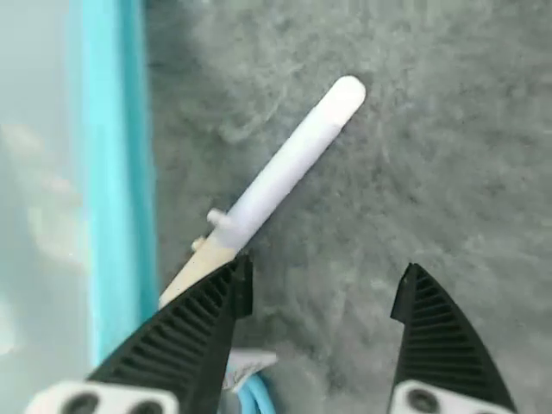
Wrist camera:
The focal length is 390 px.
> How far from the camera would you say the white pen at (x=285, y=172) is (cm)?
13.5 cm
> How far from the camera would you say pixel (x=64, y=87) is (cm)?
14.9 cm
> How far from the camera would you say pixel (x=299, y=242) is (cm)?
14.5 cm
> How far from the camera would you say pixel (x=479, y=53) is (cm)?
13.2 cm
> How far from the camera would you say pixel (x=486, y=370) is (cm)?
8.4 cm
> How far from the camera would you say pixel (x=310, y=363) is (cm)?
15.0 cm
